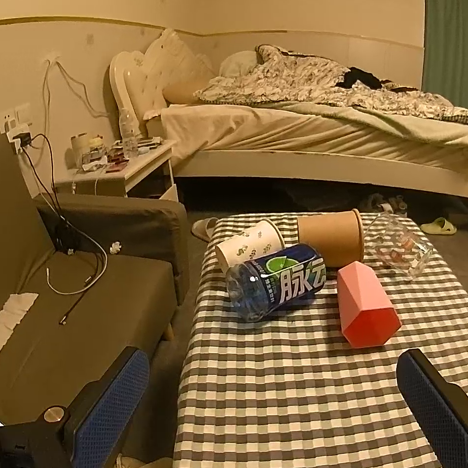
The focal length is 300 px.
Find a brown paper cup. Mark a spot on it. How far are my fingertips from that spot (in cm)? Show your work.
Where the fingertips would meet: pixel (271, 343), depth: about 13.1 cm
Brown paper cup: pixel (332, 241), depth: about 39.8 cm
Forward = object depth - fingertip depth = 39.8 - 13.1 = 26.7 cm
Right of the fingertips: about 8.1 cm
Down from the fingertips: about -6.6 cm
Straight-line distance = sqrt(forward^2 + right^2 + down^2) = sqrt(26.7^2 + 8.1^2 + (-6.6)^2) = 28.7 cm
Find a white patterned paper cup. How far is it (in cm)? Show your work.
Pixel: (250, 242)
Opposite edges: (217, 258), (278, 232)
Apparent size = sqrt((278 - 217)^2 + (258 - 232)^2) = 66 px
Physical size: about 8.8 cm
Distance from the camera = focal length * physical size / apparent size = 300 * 8.8 / 66 = 40.0 cm
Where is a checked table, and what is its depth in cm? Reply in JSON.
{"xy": [307, 420], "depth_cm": 26.0}
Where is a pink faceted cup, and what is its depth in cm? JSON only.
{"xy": [365, 305], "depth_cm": 30.2}
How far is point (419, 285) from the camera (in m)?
0.414
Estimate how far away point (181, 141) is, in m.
1.382
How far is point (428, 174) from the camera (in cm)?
133.3
